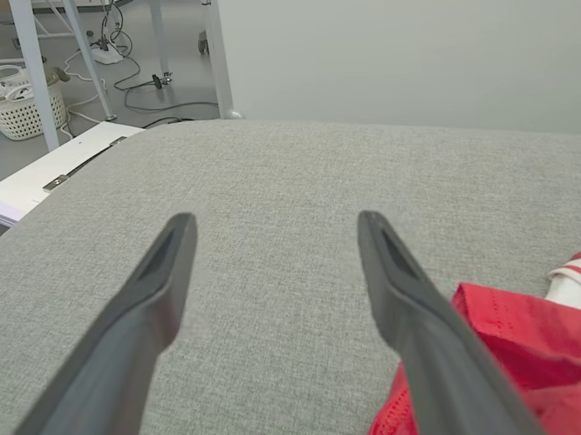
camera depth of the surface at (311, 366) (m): 0.196
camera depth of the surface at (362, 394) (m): 0.185
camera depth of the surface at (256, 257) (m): 0.252
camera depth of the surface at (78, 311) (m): 0.233
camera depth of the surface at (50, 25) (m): 2.315
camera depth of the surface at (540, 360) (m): 0.171
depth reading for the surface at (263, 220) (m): 0.278
